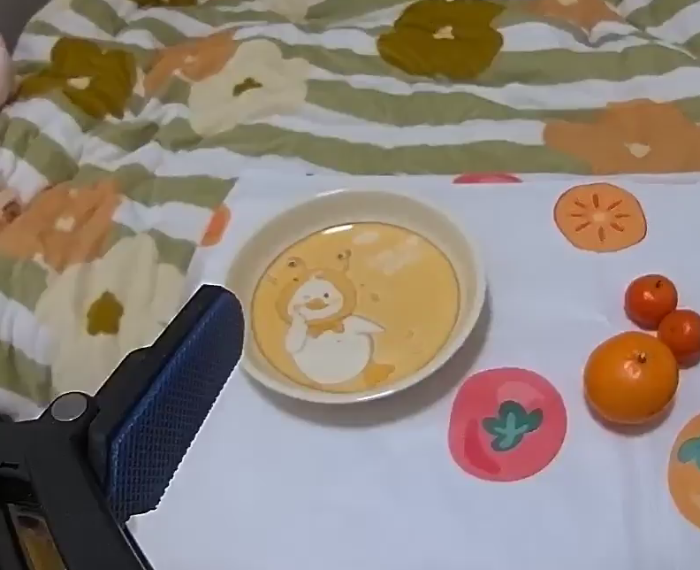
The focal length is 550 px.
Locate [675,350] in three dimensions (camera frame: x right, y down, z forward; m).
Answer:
(0.212, 0.056, 0.320)

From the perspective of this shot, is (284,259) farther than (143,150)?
No

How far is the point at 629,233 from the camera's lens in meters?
0.414

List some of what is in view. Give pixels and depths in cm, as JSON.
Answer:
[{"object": "striped floral quilt", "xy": [391, 72], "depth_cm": 95.8}]

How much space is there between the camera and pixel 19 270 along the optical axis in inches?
29.73

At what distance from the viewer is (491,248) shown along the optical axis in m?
0.436

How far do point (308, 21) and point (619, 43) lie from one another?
70.7cm

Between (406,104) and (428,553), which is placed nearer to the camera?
(428,553)

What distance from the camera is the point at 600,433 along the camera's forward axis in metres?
0.321

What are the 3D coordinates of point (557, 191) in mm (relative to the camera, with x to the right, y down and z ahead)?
(187, -81, 462)

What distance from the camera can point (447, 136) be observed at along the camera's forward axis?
823 mm

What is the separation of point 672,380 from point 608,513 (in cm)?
9.3

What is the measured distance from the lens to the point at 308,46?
1031mm

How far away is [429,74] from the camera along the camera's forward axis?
3.078 feet

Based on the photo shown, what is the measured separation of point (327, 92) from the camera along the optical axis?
3.022 feet

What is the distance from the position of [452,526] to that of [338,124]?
0.720 meters

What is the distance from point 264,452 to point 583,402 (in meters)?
0.214

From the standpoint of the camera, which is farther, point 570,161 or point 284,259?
point 570,161
